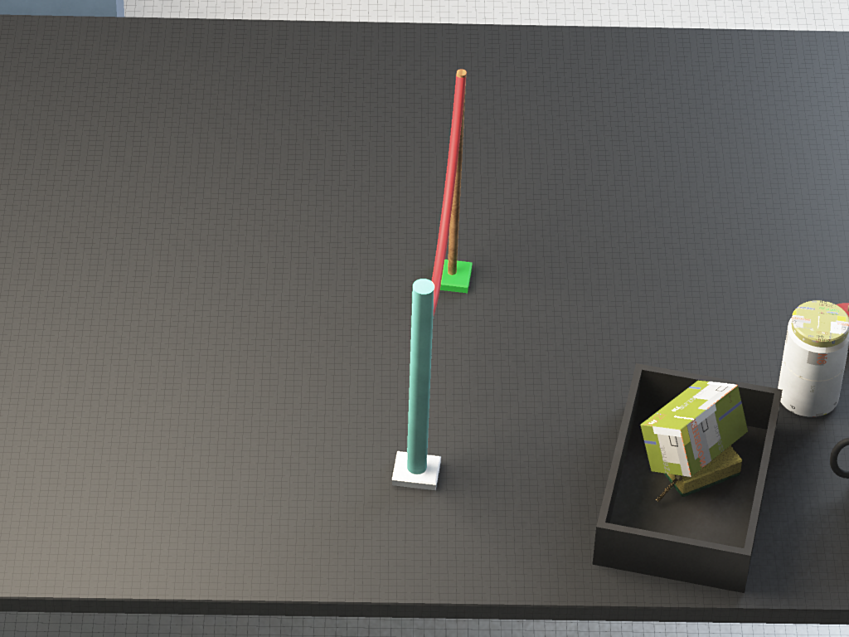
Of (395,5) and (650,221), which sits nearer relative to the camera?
(650,221)

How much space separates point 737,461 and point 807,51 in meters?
0.91

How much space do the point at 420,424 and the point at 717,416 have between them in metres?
0.39

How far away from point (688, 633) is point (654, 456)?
2.876 feet

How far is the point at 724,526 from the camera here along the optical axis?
391.7 centimetres

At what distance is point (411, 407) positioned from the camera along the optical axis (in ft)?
12.68

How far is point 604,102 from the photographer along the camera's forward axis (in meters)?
4.51

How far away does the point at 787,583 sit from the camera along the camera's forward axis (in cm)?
385.5

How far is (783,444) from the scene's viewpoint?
13.213 ft

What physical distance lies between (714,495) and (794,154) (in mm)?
704

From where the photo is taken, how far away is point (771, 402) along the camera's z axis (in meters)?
4.00

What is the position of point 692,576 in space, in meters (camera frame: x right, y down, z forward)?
(0.346, 0.332, 3.840)

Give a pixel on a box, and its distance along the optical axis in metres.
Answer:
(694, 428), 3.884 metres

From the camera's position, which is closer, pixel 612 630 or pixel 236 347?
pixel 236 347

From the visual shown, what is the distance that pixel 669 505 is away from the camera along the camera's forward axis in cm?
394.0

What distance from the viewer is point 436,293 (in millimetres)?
3914

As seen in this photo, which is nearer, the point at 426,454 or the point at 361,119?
the point at 426,454

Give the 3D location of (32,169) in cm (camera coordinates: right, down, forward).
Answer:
(-57.6, -21.9, 437.2)
